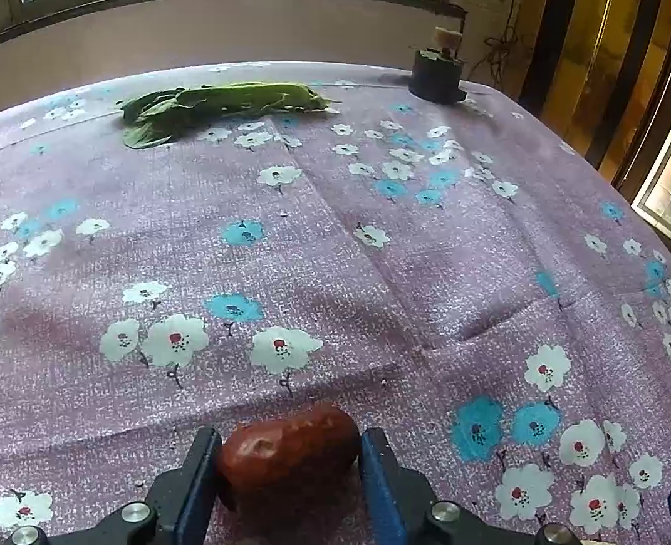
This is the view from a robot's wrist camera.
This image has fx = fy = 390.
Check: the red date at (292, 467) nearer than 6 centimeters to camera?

no

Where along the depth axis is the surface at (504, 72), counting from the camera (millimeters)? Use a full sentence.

Measured from the camera, the surface at (504, 72) is 1145 millimeters away.

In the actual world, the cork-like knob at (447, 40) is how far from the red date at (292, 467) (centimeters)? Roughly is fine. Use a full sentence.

The actual distance between the cork-like knob at (447, 40) and the red date at (292, 467) is close to 46 centimeters.

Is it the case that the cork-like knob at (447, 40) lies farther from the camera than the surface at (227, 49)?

no

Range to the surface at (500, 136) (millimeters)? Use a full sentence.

From where the picture was taken, the surface at (500, 136) is about 369 millimeters away.

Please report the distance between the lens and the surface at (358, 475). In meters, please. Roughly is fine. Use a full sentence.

The camera sees the surface at (358, 475) at a depth of 0.12 meters.

